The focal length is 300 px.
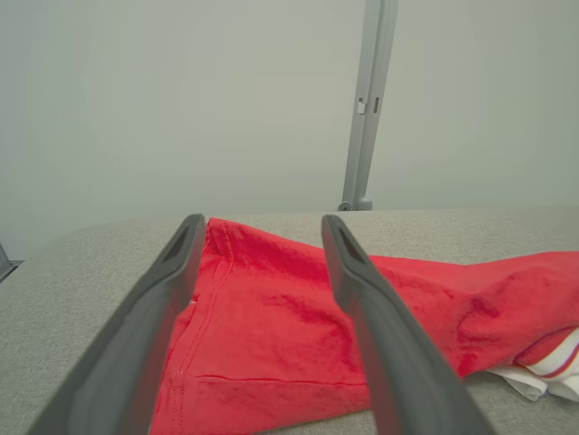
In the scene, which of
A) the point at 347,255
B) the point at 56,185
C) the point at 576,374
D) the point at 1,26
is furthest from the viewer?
the point at 56,185

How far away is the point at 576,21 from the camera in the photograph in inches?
26.47

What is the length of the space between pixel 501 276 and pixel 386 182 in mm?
568

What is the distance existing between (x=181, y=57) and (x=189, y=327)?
0.567 meters

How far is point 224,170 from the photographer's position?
714 millimetres

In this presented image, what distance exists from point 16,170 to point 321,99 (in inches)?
29.72

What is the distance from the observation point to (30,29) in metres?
0.506

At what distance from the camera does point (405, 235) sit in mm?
419

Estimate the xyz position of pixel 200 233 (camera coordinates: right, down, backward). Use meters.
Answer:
(-0.030, 0.005, -0.097)

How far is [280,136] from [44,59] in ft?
1.751

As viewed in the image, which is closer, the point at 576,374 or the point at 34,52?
the point at 576,374

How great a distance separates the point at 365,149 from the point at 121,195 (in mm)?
624

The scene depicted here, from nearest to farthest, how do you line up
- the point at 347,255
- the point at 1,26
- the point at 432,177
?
the point at 347,255, the point at 1,26, the point at 432,177

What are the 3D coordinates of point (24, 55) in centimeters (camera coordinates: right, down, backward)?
(-54.8, -33.8, -52.4)

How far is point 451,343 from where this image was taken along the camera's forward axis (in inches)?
8.86

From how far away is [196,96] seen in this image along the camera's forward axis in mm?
623

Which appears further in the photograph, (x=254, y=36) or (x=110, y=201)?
(x=110, y=201)

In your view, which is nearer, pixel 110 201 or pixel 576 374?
pixel 576 374

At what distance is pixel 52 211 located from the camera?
694 mm

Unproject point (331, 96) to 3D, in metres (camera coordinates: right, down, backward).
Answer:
(0.094, -0.272, -0.670)

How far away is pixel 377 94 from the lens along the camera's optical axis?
694mm

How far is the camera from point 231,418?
18.7 cm

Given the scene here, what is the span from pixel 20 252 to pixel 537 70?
1403 millimetres
